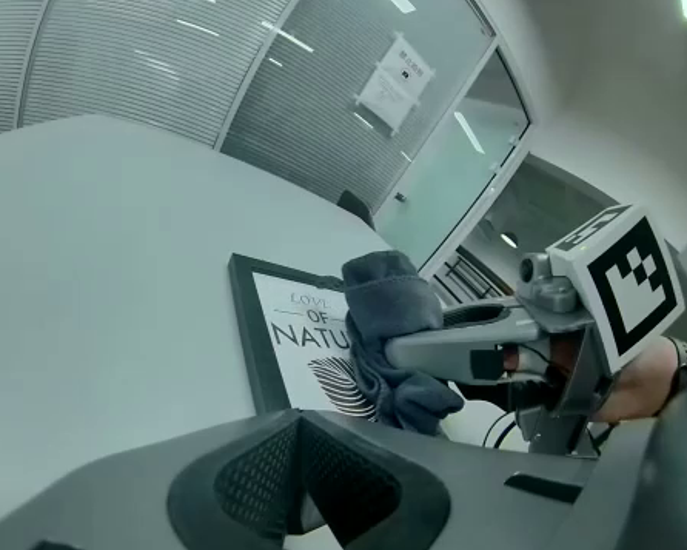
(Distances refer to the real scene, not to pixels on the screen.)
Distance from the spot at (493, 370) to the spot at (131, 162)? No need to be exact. Approximately 19 inches.
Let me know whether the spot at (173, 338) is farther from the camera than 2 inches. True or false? True.
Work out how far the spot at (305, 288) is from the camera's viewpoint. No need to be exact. Approximately 9 inches.
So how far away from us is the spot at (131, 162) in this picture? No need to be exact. Approximately 10 inches.
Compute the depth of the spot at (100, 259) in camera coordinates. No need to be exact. Approximately 4 inches.
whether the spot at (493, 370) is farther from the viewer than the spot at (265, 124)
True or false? False.
